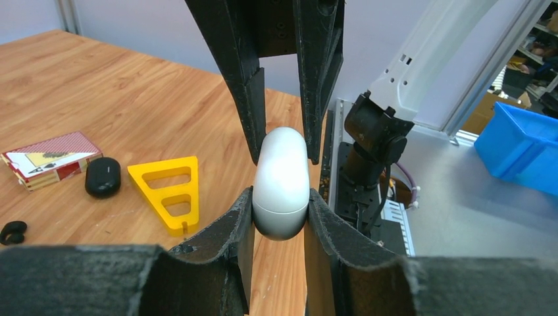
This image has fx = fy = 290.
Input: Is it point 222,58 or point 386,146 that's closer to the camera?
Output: Point 222,58.
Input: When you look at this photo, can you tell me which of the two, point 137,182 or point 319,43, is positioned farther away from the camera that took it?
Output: Point 137,182.
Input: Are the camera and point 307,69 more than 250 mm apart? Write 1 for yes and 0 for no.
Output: 0
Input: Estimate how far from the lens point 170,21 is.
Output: 686 mm.
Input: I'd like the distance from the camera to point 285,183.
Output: 113 mm.
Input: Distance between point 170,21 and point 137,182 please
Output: 489 mm.
